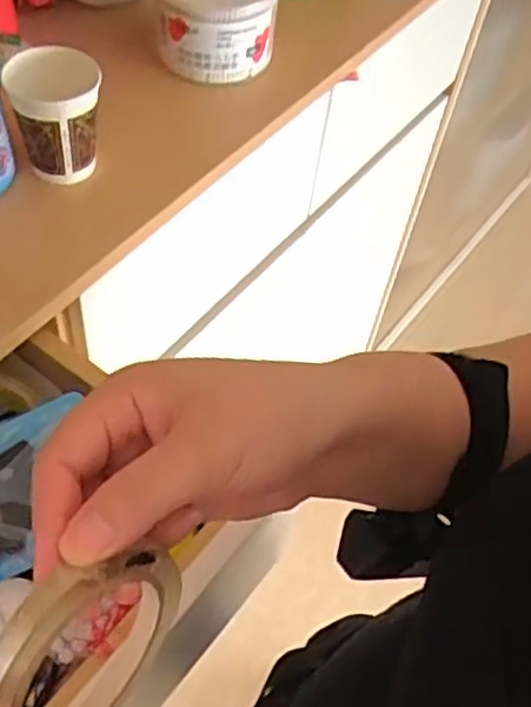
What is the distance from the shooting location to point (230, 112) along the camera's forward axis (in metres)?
0.757

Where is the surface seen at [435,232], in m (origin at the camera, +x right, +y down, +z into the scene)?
(0.355, -0.252, 1.685)

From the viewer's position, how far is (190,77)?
73.3 cm

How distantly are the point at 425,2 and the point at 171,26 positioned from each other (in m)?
0.314

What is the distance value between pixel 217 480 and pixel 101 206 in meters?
0.465

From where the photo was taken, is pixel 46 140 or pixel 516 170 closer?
pixel 46 140

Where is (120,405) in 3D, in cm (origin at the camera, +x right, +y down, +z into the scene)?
(-5.6, 2.0, 29.6)

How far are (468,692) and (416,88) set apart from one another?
0.788m

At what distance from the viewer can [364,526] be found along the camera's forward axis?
0.399 metres

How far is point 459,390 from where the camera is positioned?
0.367m

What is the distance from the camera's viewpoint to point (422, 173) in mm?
1249

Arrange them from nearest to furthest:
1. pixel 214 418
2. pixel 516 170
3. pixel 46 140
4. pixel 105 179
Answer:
pixel 214 418 < pixel 46 140 < pixel 105 179 < pixel 516 170

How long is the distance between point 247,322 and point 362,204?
280 mm

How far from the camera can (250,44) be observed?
28.15 inches

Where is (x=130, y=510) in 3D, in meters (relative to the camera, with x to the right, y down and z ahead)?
(-0.048, 0.056, 0.268)

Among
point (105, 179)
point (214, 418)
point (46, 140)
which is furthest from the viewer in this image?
point (105, 179)

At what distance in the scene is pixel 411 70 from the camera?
939mm

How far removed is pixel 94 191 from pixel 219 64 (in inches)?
6.46

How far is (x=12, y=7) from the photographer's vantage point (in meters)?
0.740

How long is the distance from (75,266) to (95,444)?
41.6 cm

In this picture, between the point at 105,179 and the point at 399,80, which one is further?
the point at 399,80

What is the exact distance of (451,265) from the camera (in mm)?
1927

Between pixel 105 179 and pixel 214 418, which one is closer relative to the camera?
pixel 214 418
